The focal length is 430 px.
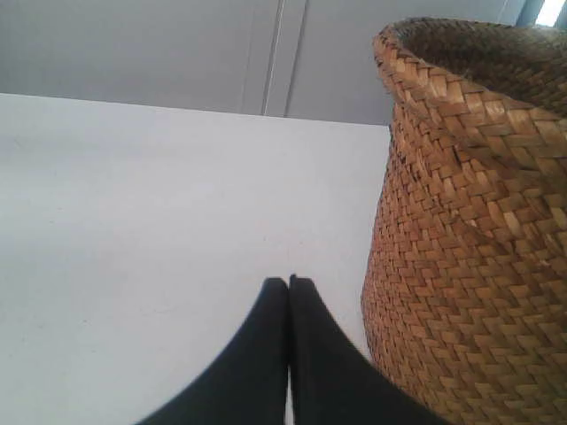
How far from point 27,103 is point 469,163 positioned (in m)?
0.67

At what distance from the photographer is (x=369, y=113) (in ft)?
4.25

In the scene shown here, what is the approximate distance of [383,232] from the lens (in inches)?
10.73

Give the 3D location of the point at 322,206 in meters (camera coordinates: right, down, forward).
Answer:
(0.049, 0.017, 0.531)

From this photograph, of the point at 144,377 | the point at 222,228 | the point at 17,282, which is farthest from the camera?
the point at 222,228

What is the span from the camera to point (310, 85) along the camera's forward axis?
1.20 meters

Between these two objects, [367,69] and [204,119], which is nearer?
[204,119]

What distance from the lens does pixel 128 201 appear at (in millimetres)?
467

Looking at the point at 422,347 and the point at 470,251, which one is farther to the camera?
the point at 422,347

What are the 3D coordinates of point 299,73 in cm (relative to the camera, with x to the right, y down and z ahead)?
(4.9, -32.0, 117.4)

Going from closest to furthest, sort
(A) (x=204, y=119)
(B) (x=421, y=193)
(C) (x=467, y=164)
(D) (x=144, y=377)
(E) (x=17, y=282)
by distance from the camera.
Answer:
(C) (x=467, y=164) < (B) (x=421, y=193) < (D) (x=144, y=377) < (E) (x=17, y=282) < (A) (x=204, y=119)

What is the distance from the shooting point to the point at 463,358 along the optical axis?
213mm

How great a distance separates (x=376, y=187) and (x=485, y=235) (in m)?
0.43

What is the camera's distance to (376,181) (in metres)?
0.62

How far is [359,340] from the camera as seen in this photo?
347 millimetres

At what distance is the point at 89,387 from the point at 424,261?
0.711ft

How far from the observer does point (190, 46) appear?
3.525ft

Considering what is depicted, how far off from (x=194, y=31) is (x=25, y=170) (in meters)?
0.68

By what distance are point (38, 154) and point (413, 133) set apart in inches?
18.51

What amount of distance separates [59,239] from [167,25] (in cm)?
78.2

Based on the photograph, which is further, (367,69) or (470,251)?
(367,69)

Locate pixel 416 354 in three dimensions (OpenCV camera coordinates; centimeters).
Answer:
(7.5, 9.0, 24.3)

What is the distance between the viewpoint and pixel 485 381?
206 millimetres
